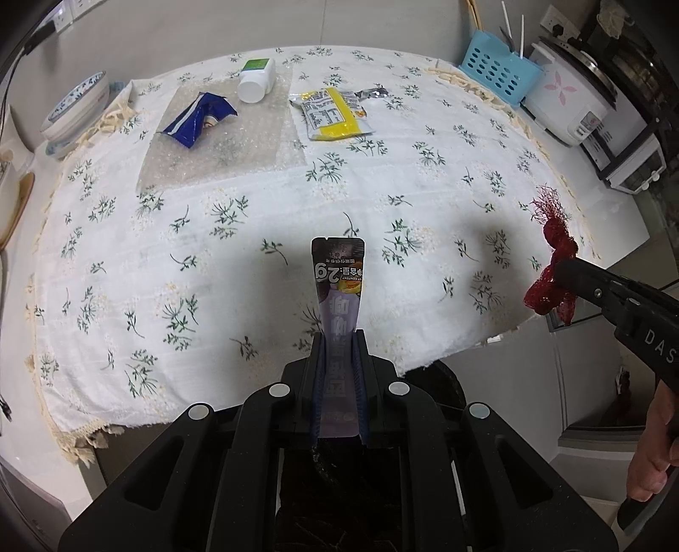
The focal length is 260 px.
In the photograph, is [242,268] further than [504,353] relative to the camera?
No

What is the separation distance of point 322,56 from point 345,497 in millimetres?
755

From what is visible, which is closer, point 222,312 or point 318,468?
point 222,312

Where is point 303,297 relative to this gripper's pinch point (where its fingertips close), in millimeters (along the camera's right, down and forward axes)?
(-26, -21, 70)

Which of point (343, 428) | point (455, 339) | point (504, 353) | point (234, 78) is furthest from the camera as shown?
point (504, 353)

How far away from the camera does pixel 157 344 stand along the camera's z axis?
6.78 inches

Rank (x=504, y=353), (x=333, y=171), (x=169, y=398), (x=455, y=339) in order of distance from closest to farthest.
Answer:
(x=169, y=398) → (x=455, y=339) → (x=333, y=171) → (x=504, y=353)

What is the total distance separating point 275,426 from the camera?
0.220 ft

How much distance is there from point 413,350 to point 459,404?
0.986 ft

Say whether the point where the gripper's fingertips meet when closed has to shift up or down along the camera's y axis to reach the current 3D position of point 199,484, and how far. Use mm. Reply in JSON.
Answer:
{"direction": "down", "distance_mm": 18}

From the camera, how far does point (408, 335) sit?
7.77 inches

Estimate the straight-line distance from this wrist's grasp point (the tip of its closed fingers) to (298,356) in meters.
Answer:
0.07

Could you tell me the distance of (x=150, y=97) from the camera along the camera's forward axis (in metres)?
0.27

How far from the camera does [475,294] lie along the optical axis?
0.22 metres

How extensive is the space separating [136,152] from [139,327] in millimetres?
228

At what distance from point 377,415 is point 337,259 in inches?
3.10

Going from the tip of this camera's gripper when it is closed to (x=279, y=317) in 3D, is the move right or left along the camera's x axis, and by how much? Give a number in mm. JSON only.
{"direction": "left", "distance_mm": 43}

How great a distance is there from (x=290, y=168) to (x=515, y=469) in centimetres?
26.9

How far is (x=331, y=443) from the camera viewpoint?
399 mm

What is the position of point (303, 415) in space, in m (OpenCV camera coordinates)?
(-0.010, 0.041, 0.071)

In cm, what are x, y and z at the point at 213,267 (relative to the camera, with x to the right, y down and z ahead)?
(-10.2, -1.0, 19.9)

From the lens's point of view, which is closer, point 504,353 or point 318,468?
point 318,468

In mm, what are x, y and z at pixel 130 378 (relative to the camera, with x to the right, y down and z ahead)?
(-173, 83, 156)

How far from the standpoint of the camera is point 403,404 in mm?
71

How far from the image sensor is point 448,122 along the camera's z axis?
30.7 cm

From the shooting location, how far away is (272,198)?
0.743 ft

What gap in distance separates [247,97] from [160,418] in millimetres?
359
